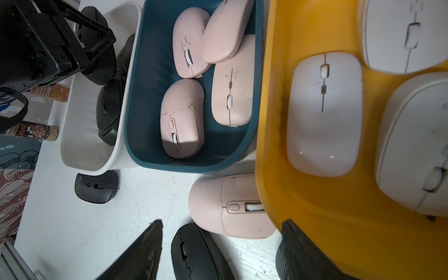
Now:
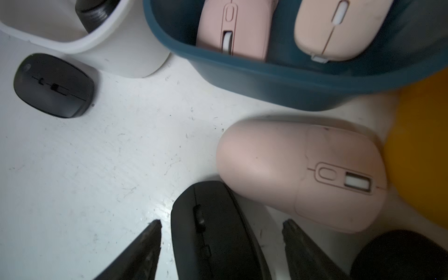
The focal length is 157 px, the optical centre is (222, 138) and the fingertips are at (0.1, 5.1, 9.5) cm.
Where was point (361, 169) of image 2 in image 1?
[255, 198]
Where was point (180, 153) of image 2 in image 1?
[172, 208]
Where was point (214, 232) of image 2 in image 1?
[191, 257]
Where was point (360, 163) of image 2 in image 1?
[254, 194]
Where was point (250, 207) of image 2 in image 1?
[215, 236]
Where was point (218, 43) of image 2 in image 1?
[171, 140]
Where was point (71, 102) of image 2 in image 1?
[106, 191]
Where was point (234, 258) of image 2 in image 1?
[203, 271]
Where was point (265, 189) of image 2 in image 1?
[208, 224]
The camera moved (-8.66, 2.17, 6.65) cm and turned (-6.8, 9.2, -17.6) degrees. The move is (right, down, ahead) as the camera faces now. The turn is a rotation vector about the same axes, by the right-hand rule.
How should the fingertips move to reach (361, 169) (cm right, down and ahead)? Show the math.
In image 1: (255, 198)
Lens distortion: small
Corrected for the turn = (255, 198) rotated by (6.8, -9.2, 17.6) degrees = (213, 180)
Parallax in x = 213 - 361 = -148 px
Pixels from centre = 213 - 222 = -9 px
Depth = (focal length × move right - pixels from centre × move ahead) / parallax = (157 × (-8.66) - (-9) × 6.65) / (-148) = (-1359.62 - (-59.85)) / (-148) = -1299.77 / (-148) = 8.8 cm
Right of the camera = (x - centre x) × depth / focal length = (361 - 222) × 8.8 / 157 = 7.8 cm
Down from the camera = (y - centre y) × depth / focal length = (169 - 138) × 8.8 / 157 = 1.7 cm
From the fingertips = (right, down, depth) - fingertips = (7.8, 1.7, 8.8) - (0.1, 5.1, 9.5) = (7.7, -3.4, -0.7) cm
Would closing now pinch that exact spot? no
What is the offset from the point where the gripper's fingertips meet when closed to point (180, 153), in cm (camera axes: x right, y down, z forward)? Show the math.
In image 1: (172, 208)
Lens distortion: small
Corrected for the turn = (172, 208) rotated by (6.8, -9.2, 17.6) degrees = (128, 169)
Parallax in x = 128 - 180 = -52 px
Pixels from centre = 128 - 222 = -94 px
Depth = (focal length × move right - pixels from centre × move ahead) / parallax = (157 × (-8.66) - (-94) × 6.65) / (-52) = (-1359.62 - (-625.1)) / (-52) = -734.52 / (-52) = 14.1 cm
Right of the camera = (x - centre x) × depth / focal length = (180 - 222) × 14.1 / 157 = -3.8 cm
Down from the camera = (y - centre y) × depth / focal length = (153 - 138) × 14.1 / 157 = 1.3 cm
From the fingertips = (right, down, depth) - fingertips = (-3.8, 1.3, 14.1) - (0.1, 5.1, 9.5) = (-3.9, -3.8, 4.6) cm
Would closing now pinch that exact spot? no
